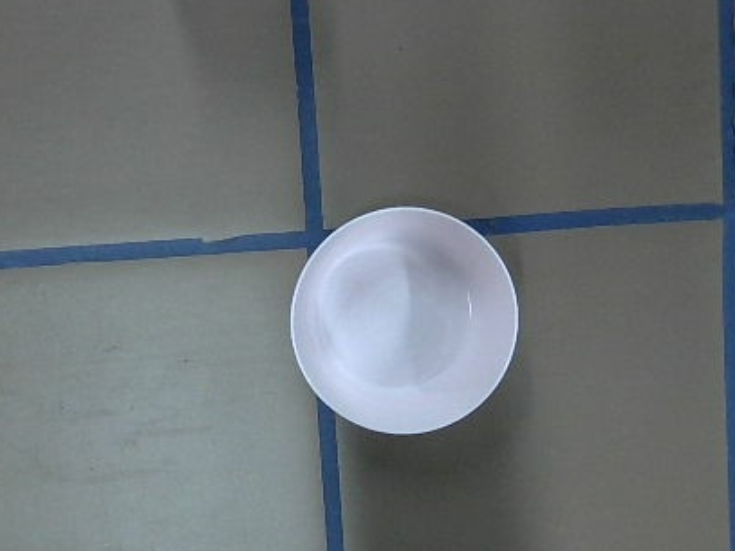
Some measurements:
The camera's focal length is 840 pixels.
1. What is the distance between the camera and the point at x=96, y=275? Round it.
47 centimeters
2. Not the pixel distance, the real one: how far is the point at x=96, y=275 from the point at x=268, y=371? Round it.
11 centimeters
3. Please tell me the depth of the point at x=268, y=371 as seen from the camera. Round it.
48 centimeters
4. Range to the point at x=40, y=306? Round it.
47 centimeters
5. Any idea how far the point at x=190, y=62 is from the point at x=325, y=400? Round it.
20 centimeters
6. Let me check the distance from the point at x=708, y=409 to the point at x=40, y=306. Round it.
39 centimeters
